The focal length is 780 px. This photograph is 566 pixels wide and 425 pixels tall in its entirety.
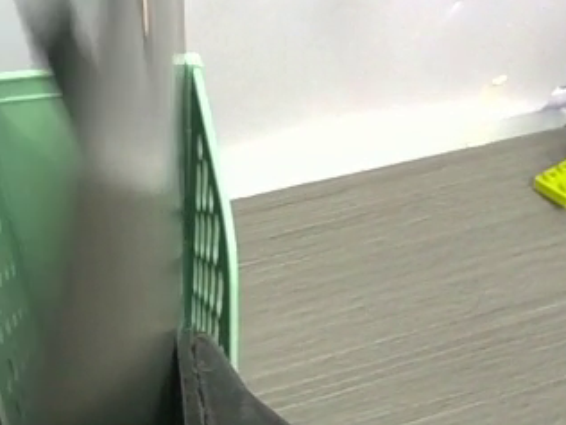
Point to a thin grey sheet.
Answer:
[108, 180]

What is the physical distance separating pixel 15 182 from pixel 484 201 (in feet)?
1.347

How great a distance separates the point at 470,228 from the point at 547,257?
57 mm

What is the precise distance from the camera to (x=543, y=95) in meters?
0.685

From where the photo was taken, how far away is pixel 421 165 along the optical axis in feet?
2.069

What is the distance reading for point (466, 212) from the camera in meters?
0.607

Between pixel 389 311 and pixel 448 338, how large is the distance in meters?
0.043

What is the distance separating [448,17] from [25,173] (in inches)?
14.40

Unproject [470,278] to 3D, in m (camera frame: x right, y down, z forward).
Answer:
(0.130, 0.048, 0.571)

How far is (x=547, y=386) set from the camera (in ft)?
1.727

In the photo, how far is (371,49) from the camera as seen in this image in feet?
1.846

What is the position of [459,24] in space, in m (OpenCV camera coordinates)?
(0.122, -0.132, 0.576)

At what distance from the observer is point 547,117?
682 mm

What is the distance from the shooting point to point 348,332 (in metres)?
0.533

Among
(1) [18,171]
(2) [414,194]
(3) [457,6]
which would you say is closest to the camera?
(1) [18,171]

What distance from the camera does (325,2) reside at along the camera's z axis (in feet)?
1.678

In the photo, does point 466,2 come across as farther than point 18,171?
Yes

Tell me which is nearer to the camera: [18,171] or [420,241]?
[18,171]
